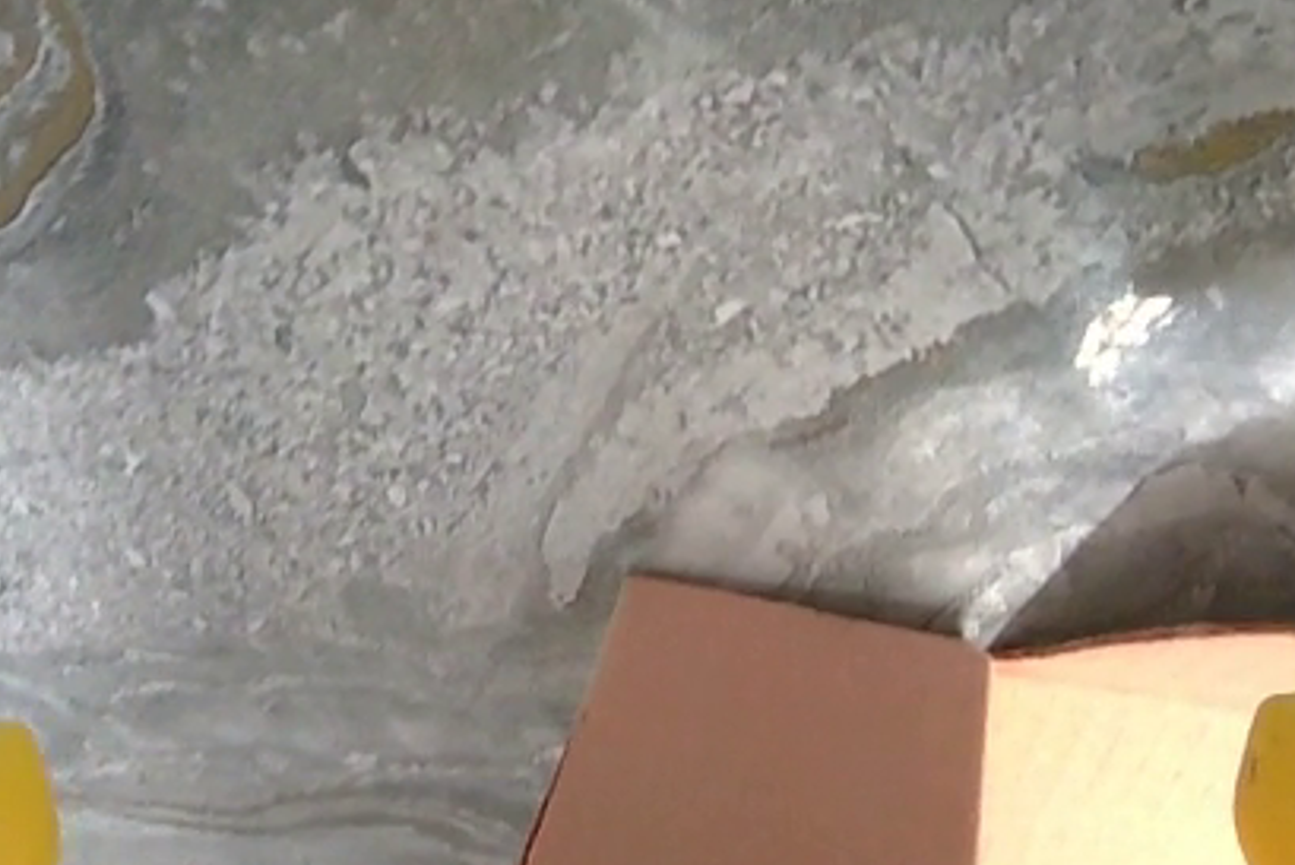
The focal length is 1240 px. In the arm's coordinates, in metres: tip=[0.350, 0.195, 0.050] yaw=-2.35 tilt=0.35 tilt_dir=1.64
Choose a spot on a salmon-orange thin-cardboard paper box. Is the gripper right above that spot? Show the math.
Salmon-orange thin-cardboard paper box: at (827, 834)
Going straight down, the gripper lands at: (728, 416)
Offset right in the picture ≈ 0.015 m
Offset up in the picture ≈ -0.030 m
Picture right, in the arm's axes = (cos(yaw), sin(yaw)) = (cos(-2.35), sin(-2.35)) = (-0.703, -0.711)
Picture up, in the arm's axes = (-sin(yaw), cos(yaw)) = (0.711, -0.703)
Move = offset right * picture right + offset up * picture up = 0.015 * (-0.703, -0.711) + (-0.030) * (0.711, -0.703) = (-0.032, 0.010) m
Goal = tip + move = (0.350, 0.195) + (-0.032, 0.010) = (0.318, 0.205) m
Distance to move = sqrt((-0.032)^2 + 0.010^2) = 0.034 m
Lined up (within 0.02 m)? 0.034 >= 0.02, so no
